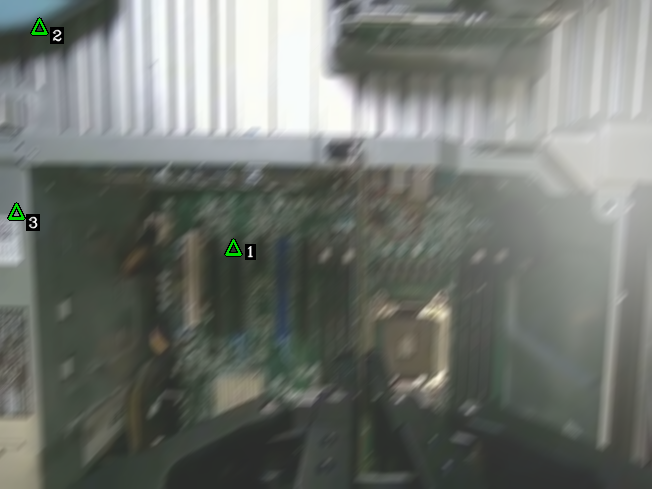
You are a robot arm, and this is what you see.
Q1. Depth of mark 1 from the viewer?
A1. It's roughly 36.9cm from the lens.

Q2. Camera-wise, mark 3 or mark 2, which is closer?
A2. Going with mark 3.

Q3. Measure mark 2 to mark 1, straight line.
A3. It's about 25.0cm.

